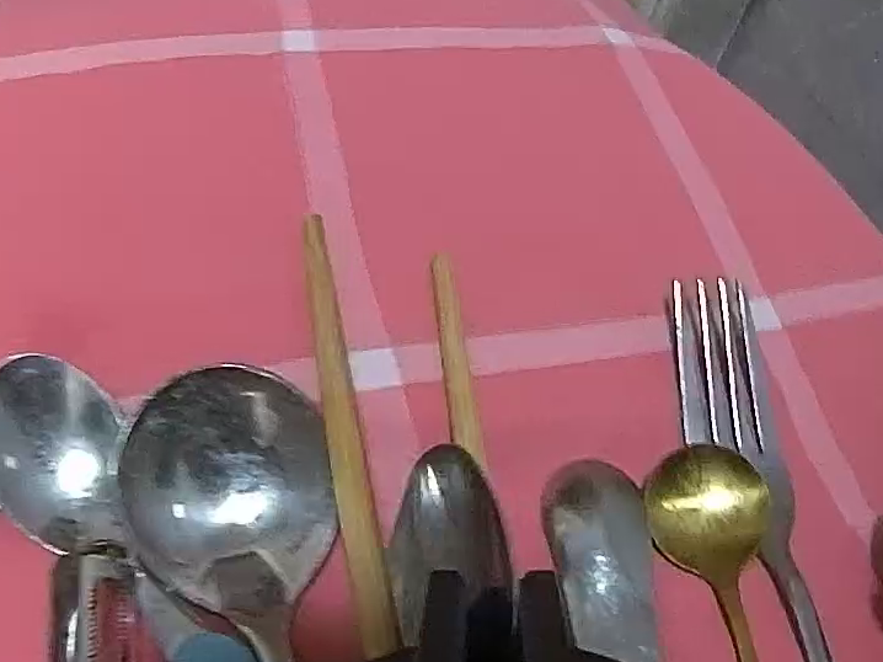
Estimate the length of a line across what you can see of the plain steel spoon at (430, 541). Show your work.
Real size ≈ 2.2 cm
Endpoints: (386, 551), (501, 526)
Size in the image = √((501 − 386)² + (551 − 526)²) = 118 px
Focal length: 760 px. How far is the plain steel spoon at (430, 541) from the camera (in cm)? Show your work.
Depth = focal length × real size / size in the image = 760 × 2.2 / 118 = 14.2 cm
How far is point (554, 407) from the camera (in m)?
0.16
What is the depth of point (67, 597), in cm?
11.8
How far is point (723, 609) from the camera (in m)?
0.14
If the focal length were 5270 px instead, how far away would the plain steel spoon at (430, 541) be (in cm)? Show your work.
Depth = focal length × real size / size in the image = 5270 × 2.2 / 118 = 98.3 cm
